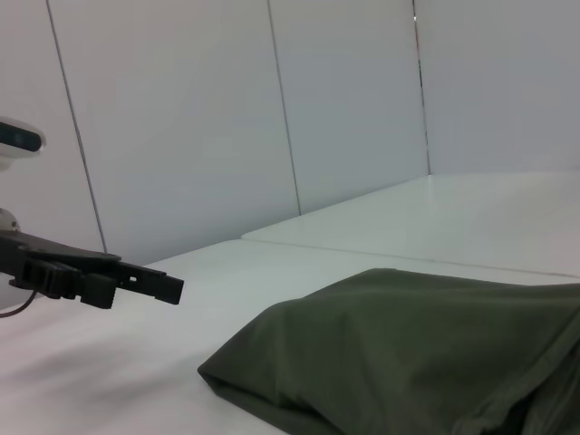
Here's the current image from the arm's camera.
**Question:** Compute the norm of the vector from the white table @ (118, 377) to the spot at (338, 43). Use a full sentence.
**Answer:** The distance separating the white table @ (118, 377) and the spot at (338, 43) is roughly 905 mm.

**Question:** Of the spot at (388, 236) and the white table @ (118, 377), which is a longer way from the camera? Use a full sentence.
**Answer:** Given the spot at (388, 236) and the white table @ (118, 377), the farther one from the lens is the spot at (388, 236).

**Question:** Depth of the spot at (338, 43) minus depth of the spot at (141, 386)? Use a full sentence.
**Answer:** How much farther the spot at (338, 43) is than the spot at (141, 386) from the camera: 731 mm.

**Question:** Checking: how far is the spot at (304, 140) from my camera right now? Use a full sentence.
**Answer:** From the lens, the spot at (304, 140) is about 1147 mm away.

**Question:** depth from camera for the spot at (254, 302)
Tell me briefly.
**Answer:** The spot at (254, 302) is at a depth of 614 mm.

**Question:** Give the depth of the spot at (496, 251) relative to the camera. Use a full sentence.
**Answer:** The spot at (496, 251) appears at a camera distance of 661 mm.

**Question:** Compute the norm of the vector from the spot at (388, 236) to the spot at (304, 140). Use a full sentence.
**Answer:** The straight-line distance between the spot at (388, 236) and the spot at (304, 140) is 396 mm.

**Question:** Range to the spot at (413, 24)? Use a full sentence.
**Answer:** The distance from the camera to the spot at (413, 24) is 1300 mm.

